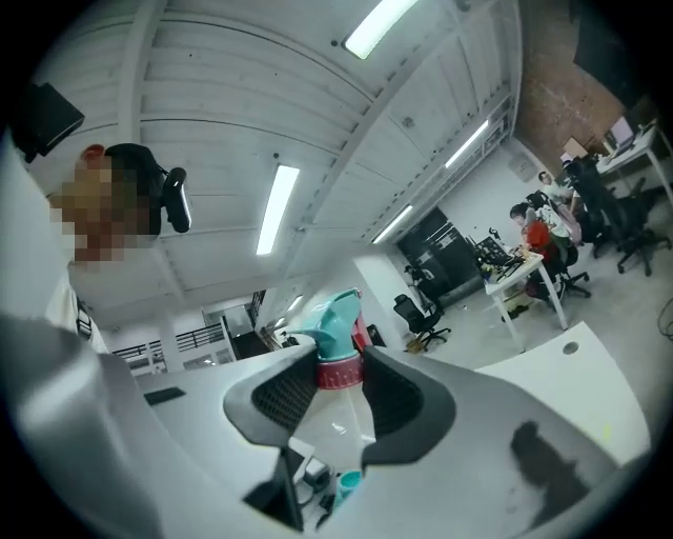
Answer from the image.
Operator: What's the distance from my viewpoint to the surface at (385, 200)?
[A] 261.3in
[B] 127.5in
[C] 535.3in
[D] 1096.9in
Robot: B
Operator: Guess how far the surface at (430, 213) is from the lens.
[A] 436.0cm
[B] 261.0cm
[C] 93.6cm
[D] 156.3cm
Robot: A
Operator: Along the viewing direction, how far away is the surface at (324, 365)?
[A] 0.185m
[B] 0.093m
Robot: B
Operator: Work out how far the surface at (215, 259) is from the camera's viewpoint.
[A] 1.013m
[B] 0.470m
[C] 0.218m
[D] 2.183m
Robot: D
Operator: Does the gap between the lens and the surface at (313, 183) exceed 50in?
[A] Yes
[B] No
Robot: A
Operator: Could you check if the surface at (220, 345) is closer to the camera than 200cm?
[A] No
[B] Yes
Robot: A
